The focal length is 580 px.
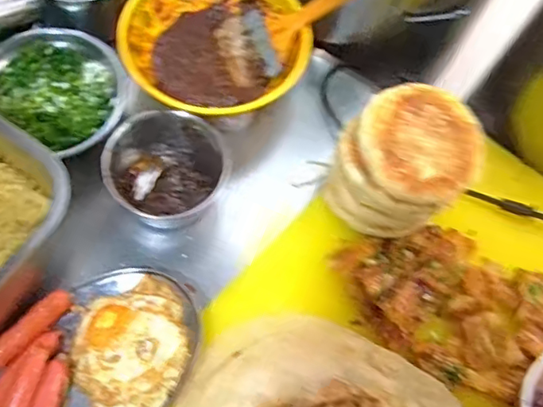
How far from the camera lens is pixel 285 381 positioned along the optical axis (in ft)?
1.72

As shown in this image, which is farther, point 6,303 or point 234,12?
point 234,12

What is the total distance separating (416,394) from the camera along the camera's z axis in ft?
1.76

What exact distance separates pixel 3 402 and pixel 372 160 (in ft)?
1.27

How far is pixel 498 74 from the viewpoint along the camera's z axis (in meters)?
0.74

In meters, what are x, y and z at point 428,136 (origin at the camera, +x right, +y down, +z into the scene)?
(0.134, -0.058, 0.538)

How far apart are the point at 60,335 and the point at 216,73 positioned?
0.33 meters

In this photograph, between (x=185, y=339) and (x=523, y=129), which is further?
(x=523, y=129)

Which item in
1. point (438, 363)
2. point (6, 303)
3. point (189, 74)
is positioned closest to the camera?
point (6, 303)

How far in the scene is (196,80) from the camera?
25.09 inches

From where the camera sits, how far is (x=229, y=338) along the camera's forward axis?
0.55 m

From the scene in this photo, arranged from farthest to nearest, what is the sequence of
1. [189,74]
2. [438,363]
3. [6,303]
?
[189,74], [438,363], [6,303]

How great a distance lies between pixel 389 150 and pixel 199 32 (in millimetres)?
274

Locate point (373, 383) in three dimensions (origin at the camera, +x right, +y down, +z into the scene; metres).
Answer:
(0.090, 0.164, 0.538)

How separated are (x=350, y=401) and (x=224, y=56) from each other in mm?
387

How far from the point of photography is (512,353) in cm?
57.3

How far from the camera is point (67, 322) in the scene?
1.759 feet

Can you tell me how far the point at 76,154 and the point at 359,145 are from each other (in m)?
0.28

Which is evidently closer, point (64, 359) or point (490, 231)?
point (64, 359)

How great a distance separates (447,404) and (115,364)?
297mm

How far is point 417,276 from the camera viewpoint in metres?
0.57

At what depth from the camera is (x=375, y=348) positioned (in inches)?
21.59

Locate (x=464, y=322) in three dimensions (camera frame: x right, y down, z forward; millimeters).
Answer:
(180, 114, 581)
